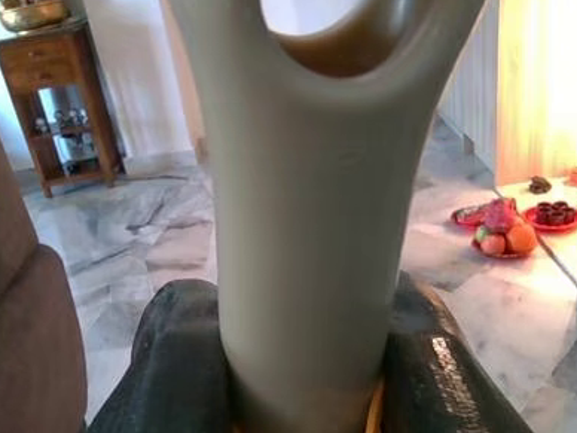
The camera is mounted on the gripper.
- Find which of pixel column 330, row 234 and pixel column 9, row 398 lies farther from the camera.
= pixel column 9, row 398
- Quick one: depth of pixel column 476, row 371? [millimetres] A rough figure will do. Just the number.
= 71
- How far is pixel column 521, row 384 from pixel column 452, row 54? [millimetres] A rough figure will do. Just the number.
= 1265
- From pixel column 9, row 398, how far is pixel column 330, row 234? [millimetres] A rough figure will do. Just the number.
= 893
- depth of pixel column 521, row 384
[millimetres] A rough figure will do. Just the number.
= 1200
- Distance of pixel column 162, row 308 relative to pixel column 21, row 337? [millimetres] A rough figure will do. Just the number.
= 889
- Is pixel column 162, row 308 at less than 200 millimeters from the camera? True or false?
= True.
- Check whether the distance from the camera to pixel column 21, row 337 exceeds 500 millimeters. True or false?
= True.
